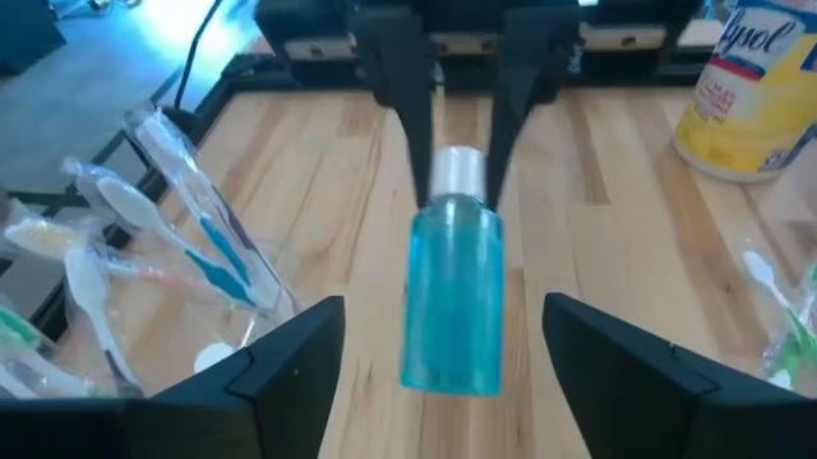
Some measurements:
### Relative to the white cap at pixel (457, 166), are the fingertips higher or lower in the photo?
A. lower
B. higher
A

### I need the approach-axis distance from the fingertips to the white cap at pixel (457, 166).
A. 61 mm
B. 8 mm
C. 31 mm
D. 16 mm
A

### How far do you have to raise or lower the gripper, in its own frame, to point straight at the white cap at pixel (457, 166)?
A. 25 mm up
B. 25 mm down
A

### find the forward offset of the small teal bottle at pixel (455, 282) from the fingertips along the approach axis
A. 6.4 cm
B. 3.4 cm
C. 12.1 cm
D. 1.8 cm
B

